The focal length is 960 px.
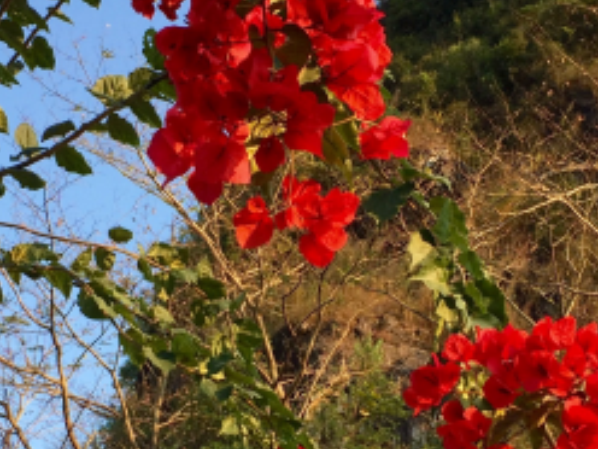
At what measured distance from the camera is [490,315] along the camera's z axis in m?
0.97

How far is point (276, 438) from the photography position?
1.45 metres

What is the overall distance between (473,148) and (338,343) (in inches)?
104

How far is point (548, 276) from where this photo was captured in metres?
6.78

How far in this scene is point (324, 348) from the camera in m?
7.58

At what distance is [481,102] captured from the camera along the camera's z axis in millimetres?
12928

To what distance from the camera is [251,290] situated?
600 cm

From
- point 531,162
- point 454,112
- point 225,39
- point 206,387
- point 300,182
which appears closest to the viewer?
point 225,39

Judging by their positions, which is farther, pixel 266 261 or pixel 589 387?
pixel 266 261

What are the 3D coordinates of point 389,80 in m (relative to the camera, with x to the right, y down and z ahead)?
(0.09, -0.15, 1.01)

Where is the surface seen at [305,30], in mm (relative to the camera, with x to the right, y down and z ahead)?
(4, -151, 753)

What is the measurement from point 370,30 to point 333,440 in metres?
5.54

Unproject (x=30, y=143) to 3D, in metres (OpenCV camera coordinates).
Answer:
(-0.34, -0.10, 1.21)

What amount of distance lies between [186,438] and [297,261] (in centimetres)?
164

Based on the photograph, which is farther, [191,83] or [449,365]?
[449,365]

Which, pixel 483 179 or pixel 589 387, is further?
pixel 483 179

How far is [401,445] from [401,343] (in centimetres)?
133

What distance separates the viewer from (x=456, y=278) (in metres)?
0.95

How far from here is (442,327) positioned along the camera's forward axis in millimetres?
949

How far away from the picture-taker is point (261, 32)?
749mm

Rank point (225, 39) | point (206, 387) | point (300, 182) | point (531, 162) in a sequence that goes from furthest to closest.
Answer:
1. point (531, 162)
2. point (206, 387)
3. point (300, 182)
4. point (225, 39)

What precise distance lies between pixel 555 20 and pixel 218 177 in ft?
40.9

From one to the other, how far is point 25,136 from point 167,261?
0.28m
